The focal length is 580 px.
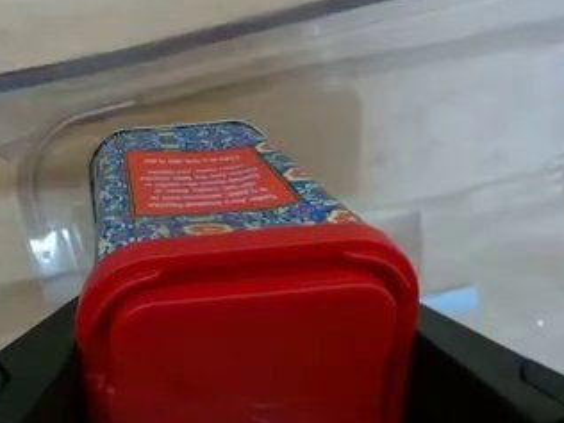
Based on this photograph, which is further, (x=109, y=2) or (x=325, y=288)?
(x=109, y=2)

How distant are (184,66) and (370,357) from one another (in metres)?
0.109

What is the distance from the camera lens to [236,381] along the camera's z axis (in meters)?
0.077

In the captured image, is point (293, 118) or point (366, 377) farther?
point (293, 118)

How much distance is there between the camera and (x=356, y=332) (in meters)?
0.079

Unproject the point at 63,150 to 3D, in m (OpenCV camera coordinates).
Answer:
(-0.064, -0.018, 0.162)

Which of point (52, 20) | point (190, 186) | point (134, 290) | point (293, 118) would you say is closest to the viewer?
point (134, 290)

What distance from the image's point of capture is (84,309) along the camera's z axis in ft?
0.234

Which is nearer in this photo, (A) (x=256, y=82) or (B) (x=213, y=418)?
(B) (x=213, y=418)

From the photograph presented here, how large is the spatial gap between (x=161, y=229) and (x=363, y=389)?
0.117 feet

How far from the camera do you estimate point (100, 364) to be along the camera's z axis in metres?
0.072

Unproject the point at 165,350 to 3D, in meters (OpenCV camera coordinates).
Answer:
(-0.015, 0.018, 0.073)

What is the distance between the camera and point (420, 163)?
0.602 ft

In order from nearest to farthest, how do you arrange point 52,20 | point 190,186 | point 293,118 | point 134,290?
1. point 134,290
2. point 190,186
3. point 52,20
4. point 293,118

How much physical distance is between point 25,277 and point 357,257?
129mm

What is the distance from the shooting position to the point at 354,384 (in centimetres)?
8.2

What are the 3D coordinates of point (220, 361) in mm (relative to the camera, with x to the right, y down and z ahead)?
(-8, 20, 75)

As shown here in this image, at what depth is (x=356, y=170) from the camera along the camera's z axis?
18.0 cm

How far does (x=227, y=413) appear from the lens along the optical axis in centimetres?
7.8

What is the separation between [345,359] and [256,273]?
1.8 centimetres

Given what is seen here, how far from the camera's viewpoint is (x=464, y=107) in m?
0.181
